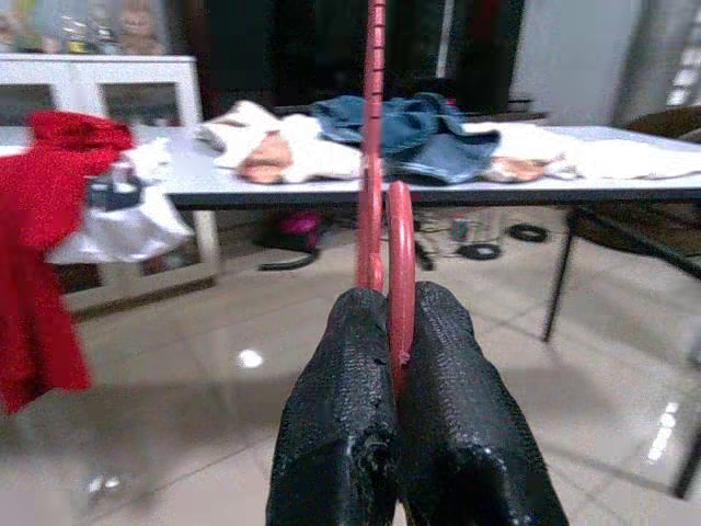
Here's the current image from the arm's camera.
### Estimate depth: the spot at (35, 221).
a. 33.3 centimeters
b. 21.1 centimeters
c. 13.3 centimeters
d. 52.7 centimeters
d

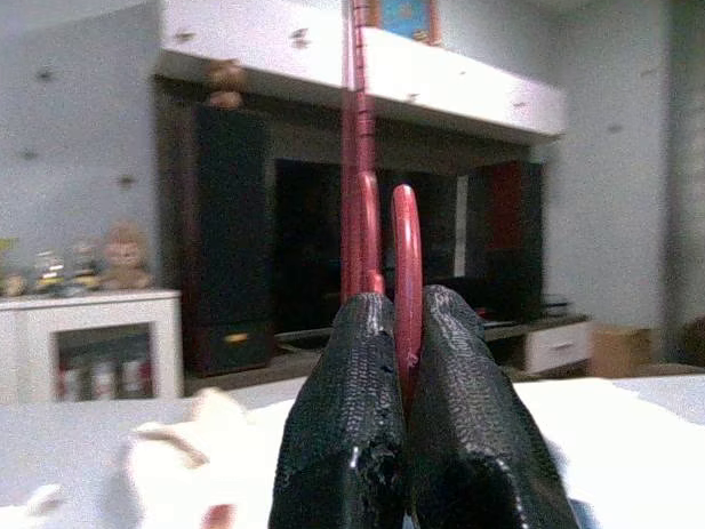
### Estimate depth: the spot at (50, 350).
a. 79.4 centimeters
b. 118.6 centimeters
b

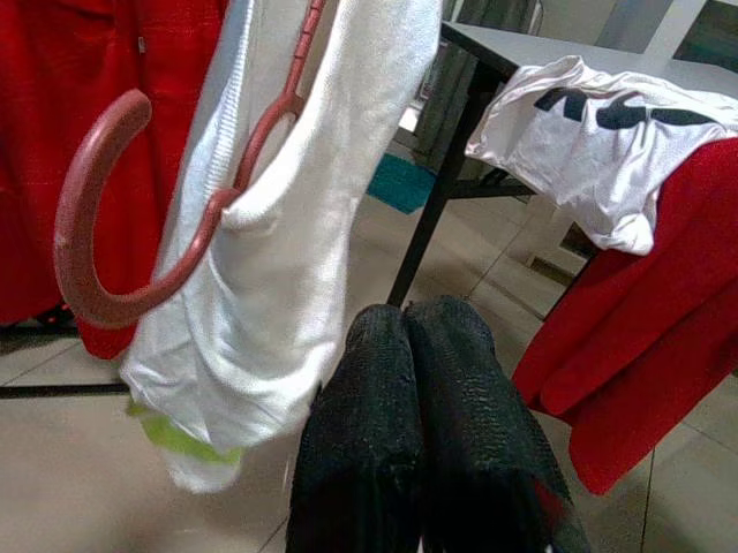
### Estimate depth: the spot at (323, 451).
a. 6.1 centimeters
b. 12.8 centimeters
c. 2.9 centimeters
a

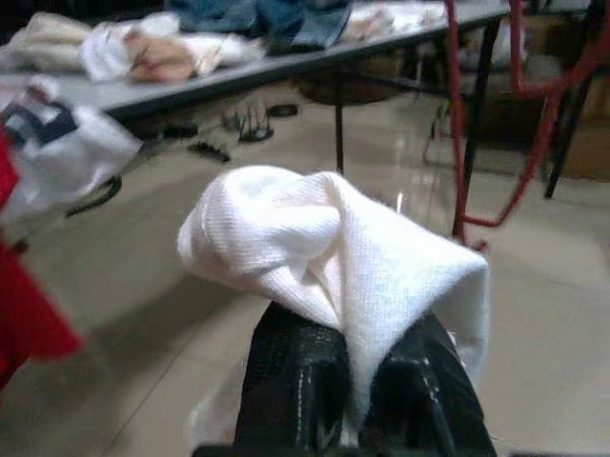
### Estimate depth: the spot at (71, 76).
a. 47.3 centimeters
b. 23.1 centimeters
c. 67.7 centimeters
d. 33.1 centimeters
c

